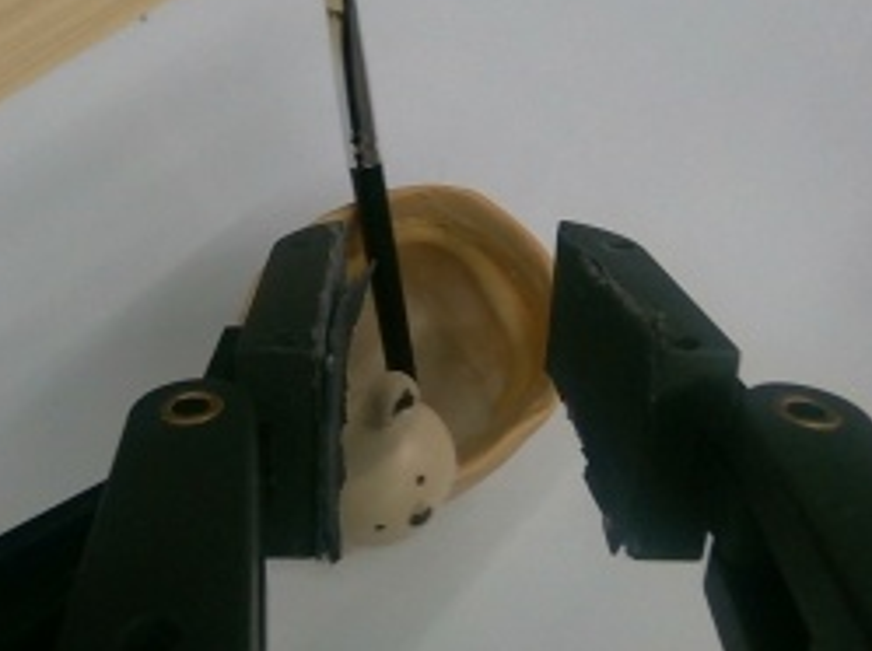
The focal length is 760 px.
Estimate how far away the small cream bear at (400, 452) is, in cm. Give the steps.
Physical size ≈ 2.8 cm
Edge pixels: (396, 536), (404, 375)
Size in pixels = sqrt((404 - 396)^2 + (536 - 375)^2) = 161 px
Distance from the camera = focal length * physical size / size in pixels = 760 * 2.8 / 161 = 13.2 cm
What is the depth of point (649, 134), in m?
0.29
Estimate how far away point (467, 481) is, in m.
0.16
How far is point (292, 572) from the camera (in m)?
0.21
